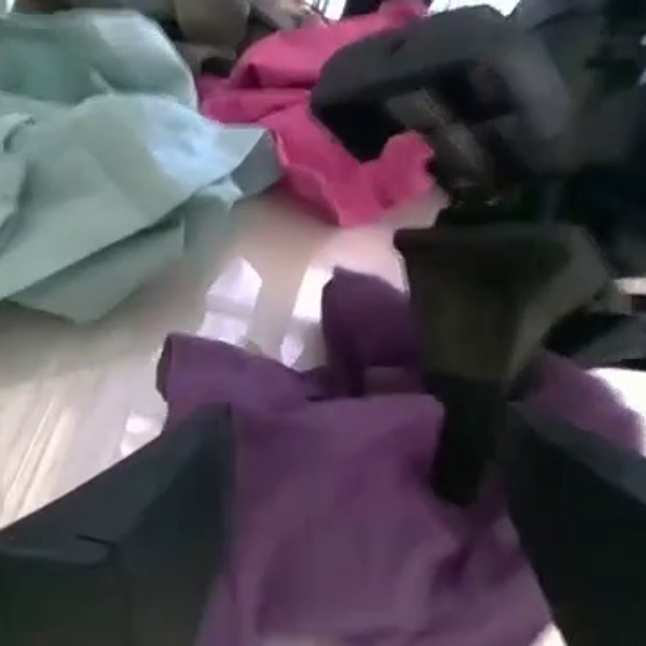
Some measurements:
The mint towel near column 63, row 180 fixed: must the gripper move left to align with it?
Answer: yes
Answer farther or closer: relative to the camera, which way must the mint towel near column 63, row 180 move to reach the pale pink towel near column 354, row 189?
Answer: farther
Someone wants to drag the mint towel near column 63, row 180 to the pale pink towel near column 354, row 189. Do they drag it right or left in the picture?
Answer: right
